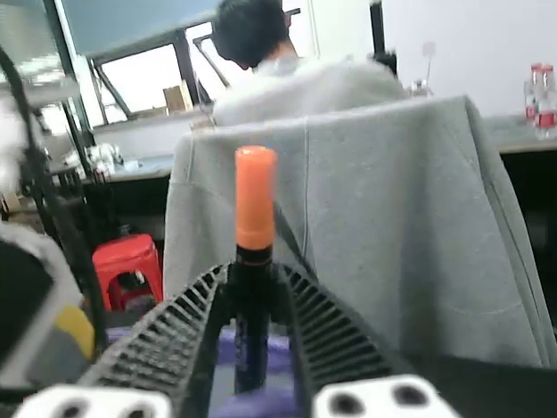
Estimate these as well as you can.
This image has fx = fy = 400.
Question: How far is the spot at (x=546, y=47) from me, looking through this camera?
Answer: Roughly 158.7 centimeters.

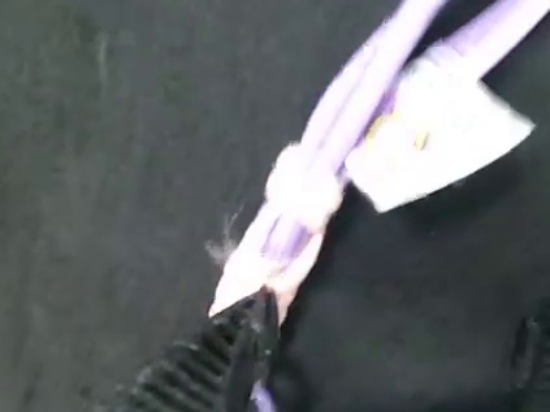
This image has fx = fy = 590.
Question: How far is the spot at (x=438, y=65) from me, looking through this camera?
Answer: Roughly 11.0 centimeters.

